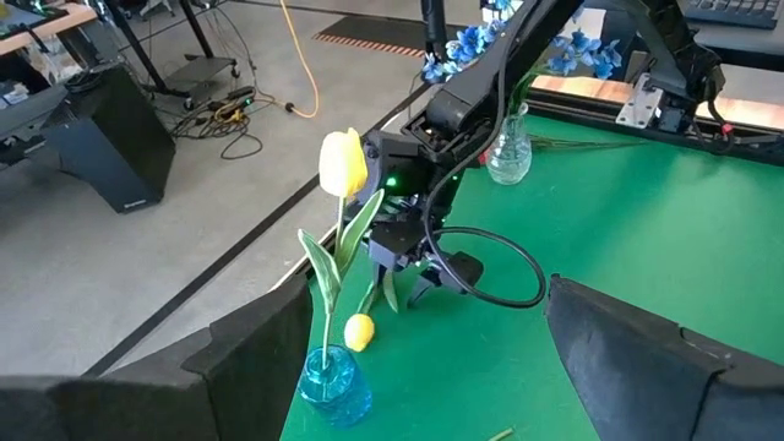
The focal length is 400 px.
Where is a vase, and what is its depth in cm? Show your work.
Pixel: (333, 387)
Opposite edges: (313, 406), (356, 364)
Span in pixels = √((356 - 313)² + (406 - 364)²) = 60 px
Real span ≈ 5.8 cm
Distance from the camera = focal length × real span / span in pixels = 400 × 5.8 / 60 = 38.7 cm
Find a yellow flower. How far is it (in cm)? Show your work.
Pixel: (341, 159)
Opposite edges: (335, 133), (347, 196)
Span in pixels = √((347 - 335)² + (196 - 133)²) = 64 px
Real span ≈ 4.5 cm
Distance from the camera = focal length × real span / span in pixels = 400 × 4.5 / 64 = 28.1 cm
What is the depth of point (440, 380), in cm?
47.0
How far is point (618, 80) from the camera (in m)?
0.924
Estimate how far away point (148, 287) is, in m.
1.847
